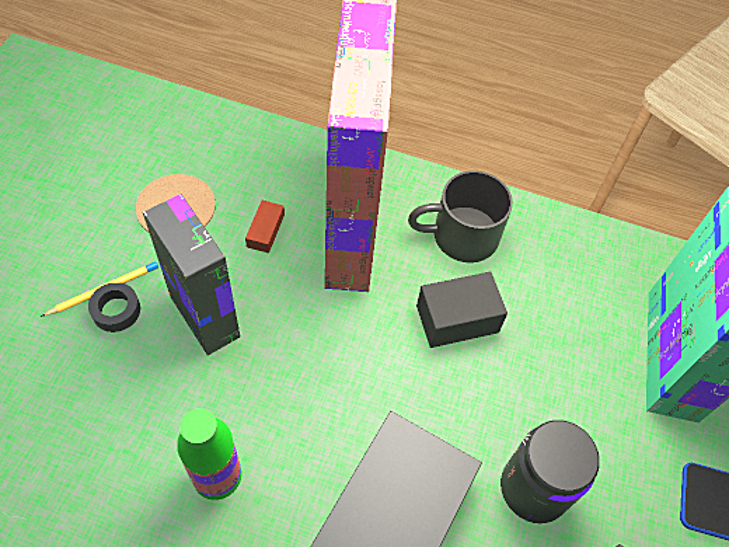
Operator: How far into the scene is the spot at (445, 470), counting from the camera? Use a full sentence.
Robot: The spot at (445, 470) is at a depth of 753 millimeters.
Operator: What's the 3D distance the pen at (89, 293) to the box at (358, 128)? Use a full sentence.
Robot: The distance of the pen at (89, 293) from the box at (358, 128) is about 401 millimeters.
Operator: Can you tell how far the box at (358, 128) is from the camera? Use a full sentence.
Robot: The depth of the box at (358, 128) is 659 millimeters.
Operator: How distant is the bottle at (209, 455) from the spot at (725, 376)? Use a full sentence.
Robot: The direct distance between the spot at (725, 376) and the bottle at (209, 455) works out to 490 millimeters.
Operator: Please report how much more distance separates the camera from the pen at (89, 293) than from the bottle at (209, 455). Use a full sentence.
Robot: Along the optical axis, the pen at (89, 293) is offset behind the bottle at (209, 455) by 196 millimeters.
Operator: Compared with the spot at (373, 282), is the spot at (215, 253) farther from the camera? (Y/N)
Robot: N
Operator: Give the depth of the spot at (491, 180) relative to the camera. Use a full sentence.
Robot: From where the picture was taken, the spot at (491, 180) is about 911 millimeters away.
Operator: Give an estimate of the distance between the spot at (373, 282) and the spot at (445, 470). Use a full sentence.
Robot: The segment joining the spot at (373, 282) and the spot at (445, 470) has a length of 249 millimeters.
